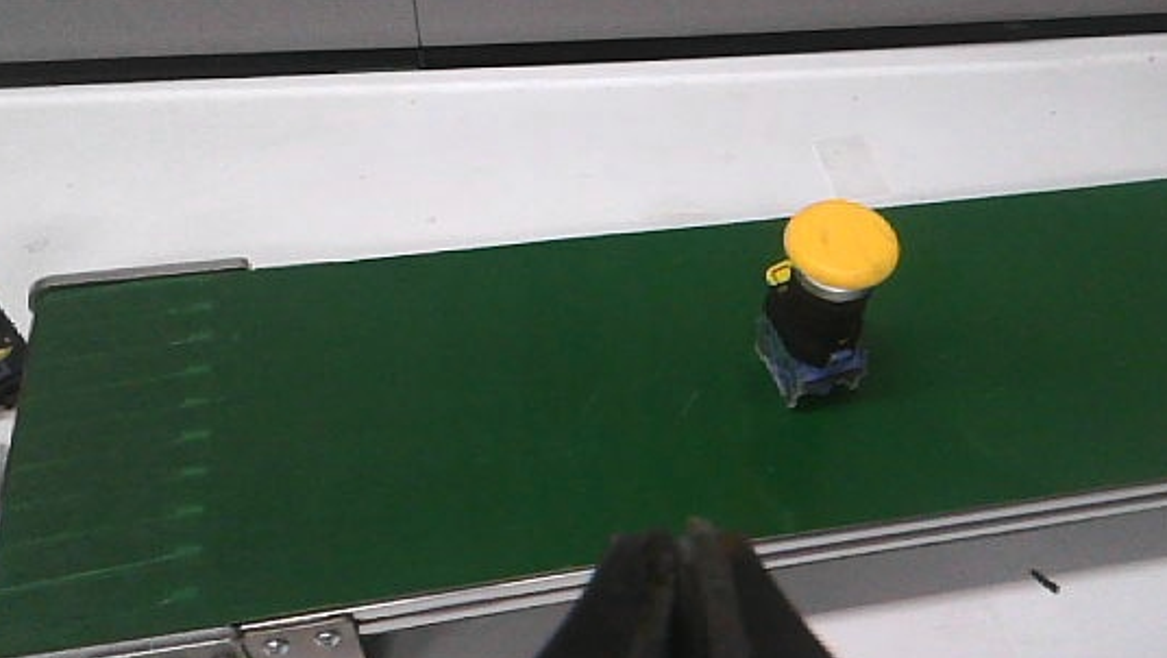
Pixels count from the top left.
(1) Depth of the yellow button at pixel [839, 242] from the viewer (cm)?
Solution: 34
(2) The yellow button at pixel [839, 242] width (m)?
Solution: 0.04
